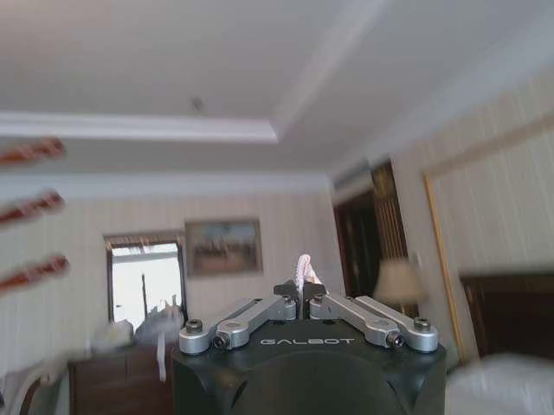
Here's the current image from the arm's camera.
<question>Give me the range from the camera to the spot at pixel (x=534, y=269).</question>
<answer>1.93 meters.</answer>
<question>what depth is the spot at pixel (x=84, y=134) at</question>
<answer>2.49 meters.</answer>
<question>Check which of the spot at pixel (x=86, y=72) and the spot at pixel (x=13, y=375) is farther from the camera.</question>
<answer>The spot at pixel (x=13, y=375).</answer>
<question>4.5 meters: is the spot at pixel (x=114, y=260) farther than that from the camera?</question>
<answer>No.</answer>
